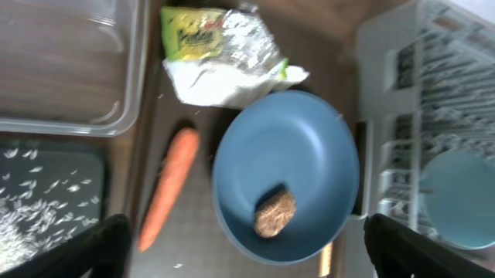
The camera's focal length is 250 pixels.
> If someone wants the gripper to back off from the carrot, which way, left or right, should they move it in the camera's view?
right
> From the camera's view, does the carrot add to the count of things on the gripper's right side?
no
